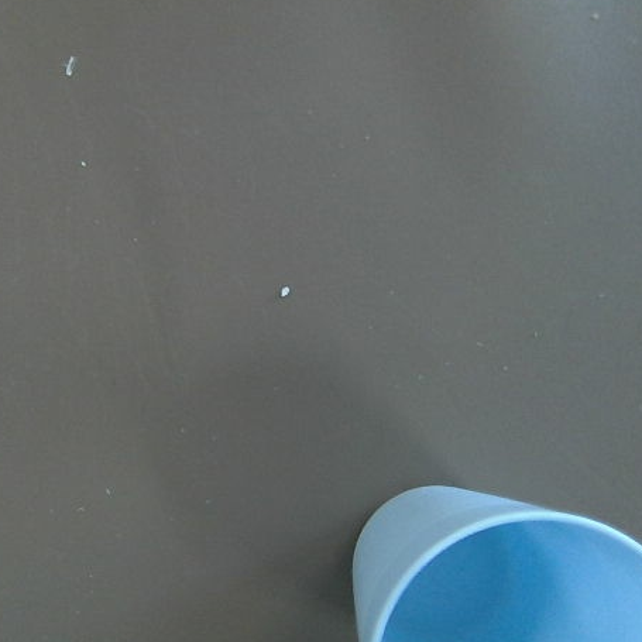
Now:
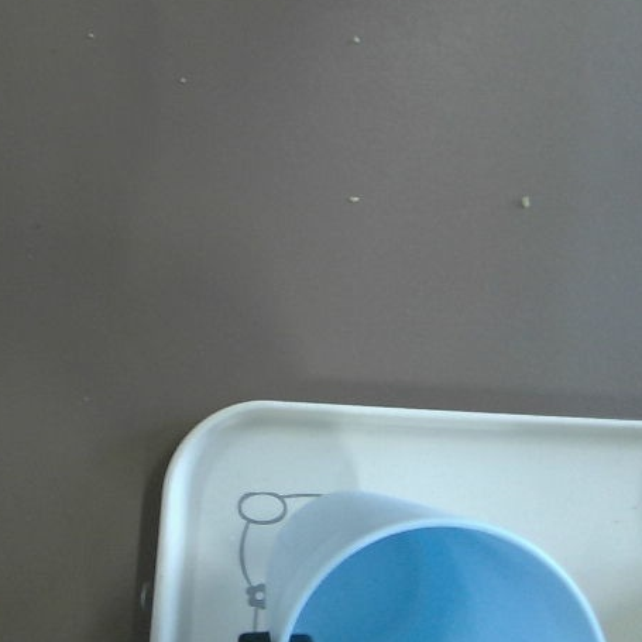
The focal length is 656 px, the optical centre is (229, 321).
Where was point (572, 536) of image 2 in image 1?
out of view
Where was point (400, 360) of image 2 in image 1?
out of view
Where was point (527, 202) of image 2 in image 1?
out of view
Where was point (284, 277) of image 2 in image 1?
out of view
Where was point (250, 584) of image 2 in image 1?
out of view
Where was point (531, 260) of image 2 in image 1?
out of view
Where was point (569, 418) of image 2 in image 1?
out of view
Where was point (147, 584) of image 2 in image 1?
out of view
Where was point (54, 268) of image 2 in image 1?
out of view
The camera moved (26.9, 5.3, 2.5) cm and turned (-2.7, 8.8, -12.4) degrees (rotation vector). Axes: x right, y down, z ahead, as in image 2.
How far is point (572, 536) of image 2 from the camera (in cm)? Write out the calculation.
In image 1: out of view, so can't triangulate
Depth by eye ~ 26.7 cm
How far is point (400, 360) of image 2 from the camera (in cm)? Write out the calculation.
In image 1: out of view, so can't triangulate
Depth by eye ~ 25.8 cm
